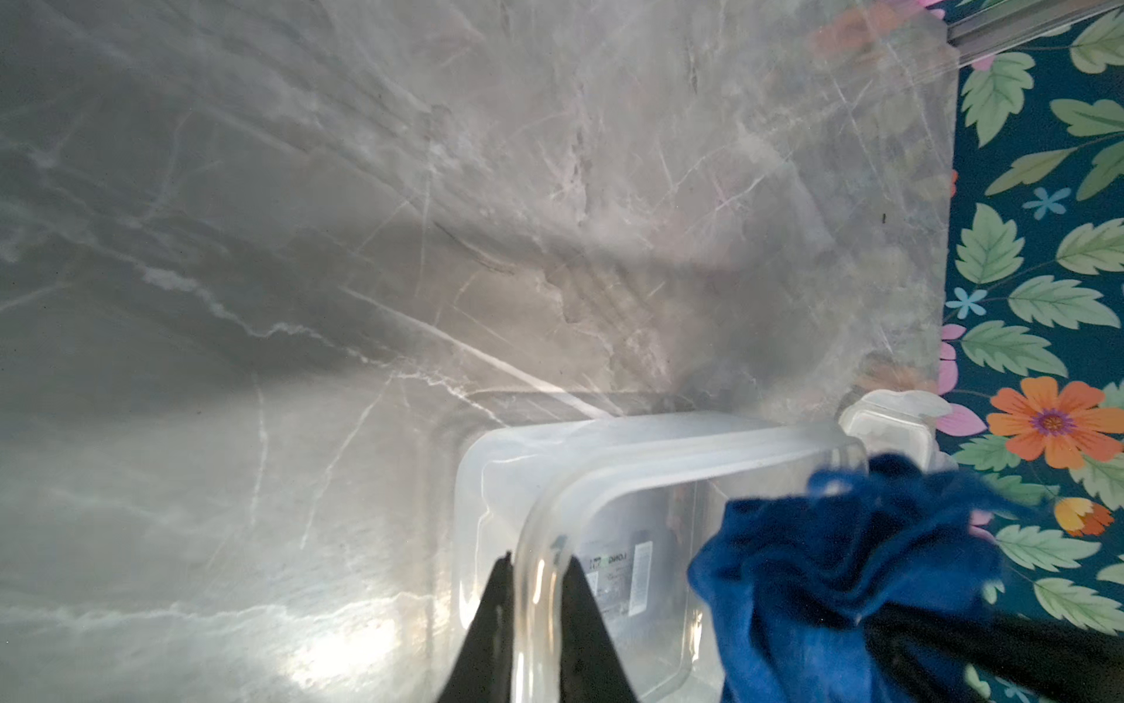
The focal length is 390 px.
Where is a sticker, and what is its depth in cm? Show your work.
Location: (641, 555)
Endpoints: (636, 614), (644, 542)
Apparent size = √((644 − 636)² + (614 − 542)²) = 72 px
Real size ≈ 3.5 cm
Depth = focal length × real size / apparent size = 390 × 3.5 / 72 = 19.0 cm
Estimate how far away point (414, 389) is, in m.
0.142
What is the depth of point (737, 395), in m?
0.238
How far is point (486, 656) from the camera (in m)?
0.065
